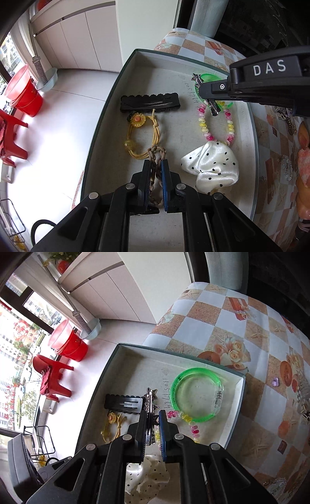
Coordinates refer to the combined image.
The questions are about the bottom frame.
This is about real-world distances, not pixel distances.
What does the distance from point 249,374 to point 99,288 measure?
41.08 inches

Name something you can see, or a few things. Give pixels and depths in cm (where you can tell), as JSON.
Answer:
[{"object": "green translucent bangle", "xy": [195, 393]}, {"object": "silver star-studded hair clip", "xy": [150, 399]}, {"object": "bench", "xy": [203, 329], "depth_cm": 19.0}]

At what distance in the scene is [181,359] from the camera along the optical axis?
161 millimetres

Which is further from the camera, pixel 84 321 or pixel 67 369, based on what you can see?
pixel 67 369

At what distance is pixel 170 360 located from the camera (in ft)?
0.579

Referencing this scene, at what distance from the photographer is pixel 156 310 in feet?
1.702

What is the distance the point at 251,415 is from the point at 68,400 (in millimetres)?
1465

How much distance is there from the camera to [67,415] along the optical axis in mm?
1045

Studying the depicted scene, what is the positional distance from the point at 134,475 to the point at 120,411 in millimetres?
102

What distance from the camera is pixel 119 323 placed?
113.7 cm

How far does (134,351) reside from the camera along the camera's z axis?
0.653 feet

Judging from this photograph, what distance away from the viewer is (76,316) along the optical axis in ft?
3.225

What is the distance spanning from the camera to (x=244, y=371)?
146 millimetres

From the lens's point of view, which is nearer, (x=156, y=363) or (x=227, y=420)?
(x=227, y=420)

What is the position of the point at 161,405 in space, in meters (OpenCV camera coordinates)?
(0.014, 0.031, 0.171)

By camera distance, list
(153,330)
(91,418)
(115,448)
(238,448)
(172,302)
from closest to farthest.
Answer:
(115,448), (238,448), (91,418), (153,330), (172,302)

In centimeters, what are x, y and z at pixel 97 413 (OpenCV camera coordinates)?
(-9.8, 5.2, 19.2)

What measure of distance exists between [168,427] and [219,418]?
3.67 inches
